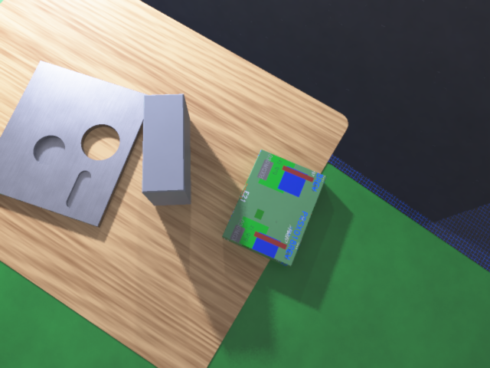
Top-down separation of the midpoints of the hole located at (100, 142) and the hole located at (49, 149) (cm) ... 6.9
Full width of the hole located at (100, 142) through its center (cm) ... 5.3
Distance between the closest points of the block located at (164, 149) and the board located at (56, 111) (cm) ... 1.3
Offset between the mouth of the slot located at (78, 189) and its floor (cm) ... 0.4
